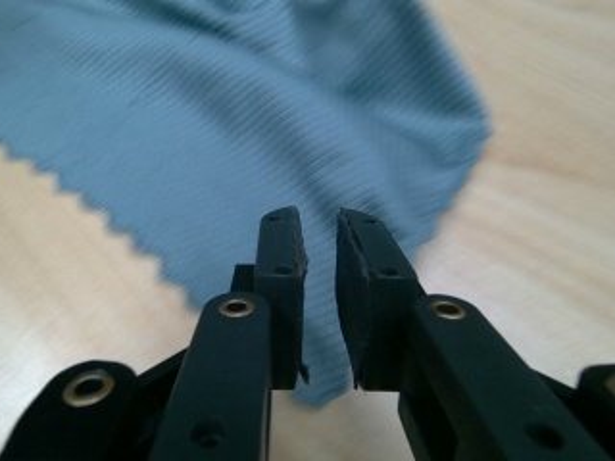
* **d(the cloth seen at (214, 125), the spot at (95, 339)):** 9 cm
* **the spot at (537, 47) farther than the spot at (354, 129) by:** 4 cm
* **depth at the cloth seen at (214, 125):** 16 cm
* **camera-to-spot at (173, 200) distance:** 14 cm
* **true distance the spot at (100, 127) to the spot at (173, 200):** 5 cm
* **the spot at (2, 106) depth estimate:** 16 cm
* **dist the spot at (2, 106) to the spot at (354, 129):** 14 cm
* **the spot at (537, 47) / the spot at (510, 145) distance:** 7 cm
